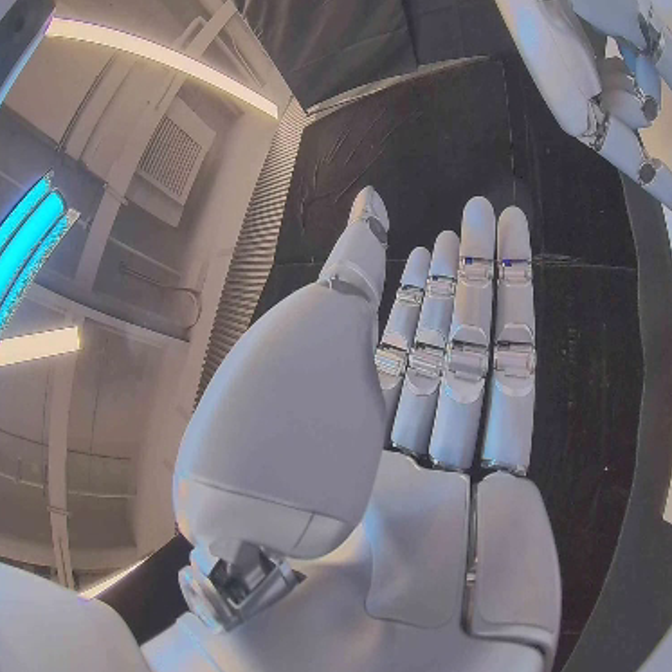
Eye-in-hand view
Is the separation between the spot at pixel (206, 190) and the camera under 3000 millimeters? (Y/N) Y
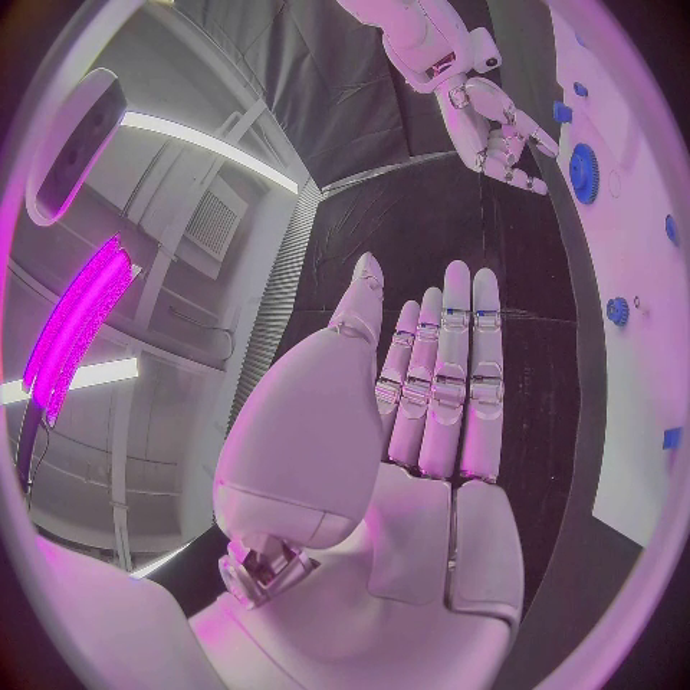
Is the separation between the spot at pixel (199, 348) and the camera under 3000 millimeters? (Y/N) Y
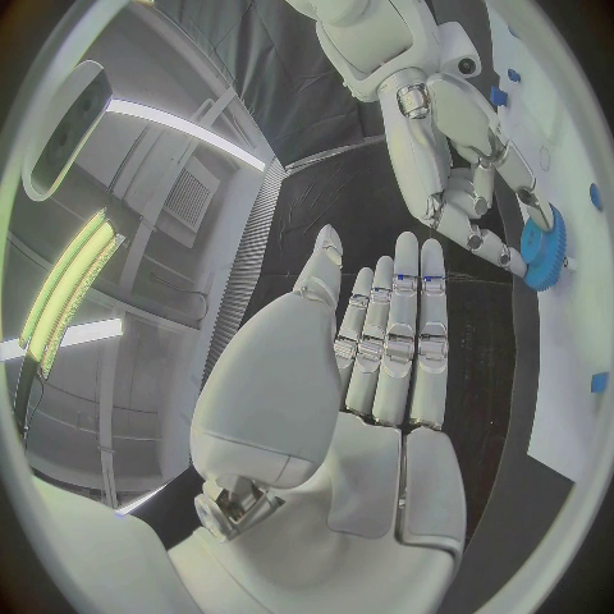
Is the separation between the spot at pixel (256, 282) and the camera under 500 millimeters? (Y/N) N
